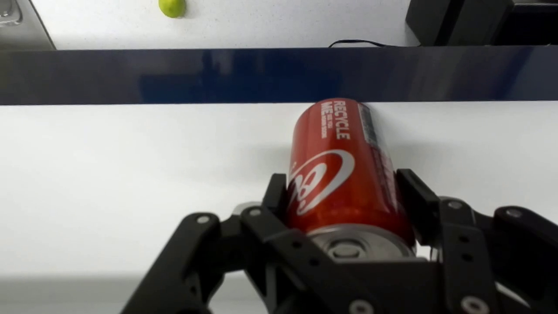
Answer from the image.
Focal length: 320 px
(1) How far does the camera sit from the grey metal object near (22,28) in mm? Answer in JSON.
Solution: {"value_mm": 815}
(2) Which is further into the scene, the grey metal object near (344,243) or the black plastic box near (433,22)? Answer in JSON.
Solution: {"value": "black plastic box"}
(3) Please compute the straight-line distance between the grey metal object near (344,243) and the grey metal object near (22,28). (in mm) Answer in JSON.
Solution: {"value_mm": 1039}
